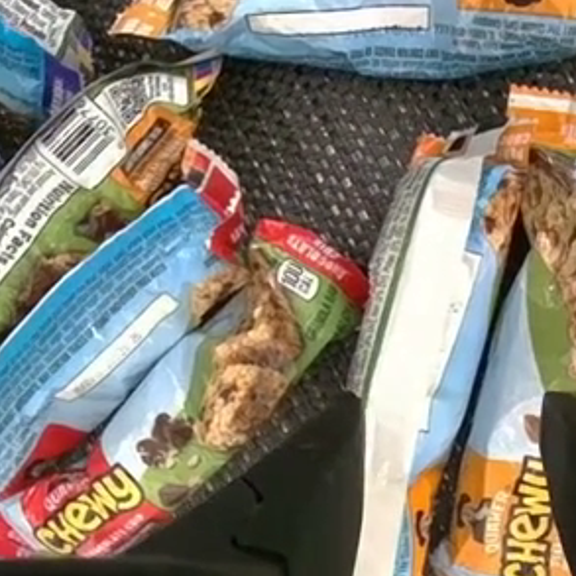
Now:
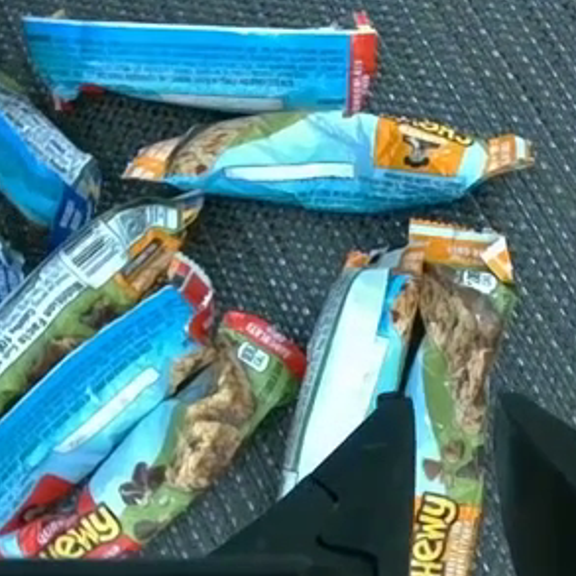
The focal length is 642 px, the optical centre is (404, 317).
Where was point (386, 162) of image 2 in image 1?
[477, 0]
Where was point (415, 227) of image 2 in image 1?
[517, 97]
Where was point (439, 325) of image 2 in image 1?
[550, 237]
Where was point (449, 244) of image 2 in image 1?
[563, 122]
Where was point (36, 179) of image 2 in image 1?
[7, 50]
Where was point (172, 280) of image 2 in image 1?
[187, 177]
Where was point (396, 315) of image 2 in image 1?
[490, 223]
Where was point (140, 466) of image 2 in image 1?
[161, 419]
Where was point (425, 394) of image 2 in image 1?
[531, 331]
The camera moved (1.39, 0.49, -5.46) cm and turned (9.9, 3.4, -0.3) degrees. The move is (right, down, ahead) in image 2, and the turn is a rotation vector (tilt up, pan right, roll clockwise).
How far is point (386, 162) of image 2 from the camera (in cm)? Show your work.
Same point in image 1: (477, 0)
Lens distortion: small
Corrected for the turn = (477, 0) rotated by (-9.9, -3.4, 0.3) degrees = (436, 130)
Parallax in x = 436 - 386 = 50 px
Pixels from centre = 436 - 404 = 32 px
Depth = (focal length * move right - pixels from centre * move ahead) / parallax = (642 * 1.39 - 32 * (-5.46)) / 50 = (892.38 - (-174.72)) / 50 = 1067.1 / 50 = 21.3 cm
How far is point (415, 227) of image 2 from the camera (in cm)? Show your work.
Same point in image 1: (517, 97)
Lens distortion: small
Corrected for the turn = (517, 97) rotated by (-9.9, -3.4, 0.3) degrees = (475, 217)
Parallax in x = 475 - 415 = 60 px
Pixels from centre = 475 - 404 = 71 px
Depth = (focal length * move right - pixels from centre * move ahead) / parallax = (642 * 1.39 - 71 * (-5.46)) / 60 = (892.38 - (-387.66)) / 60 = 1280.04 / 60 = 21.3 cm
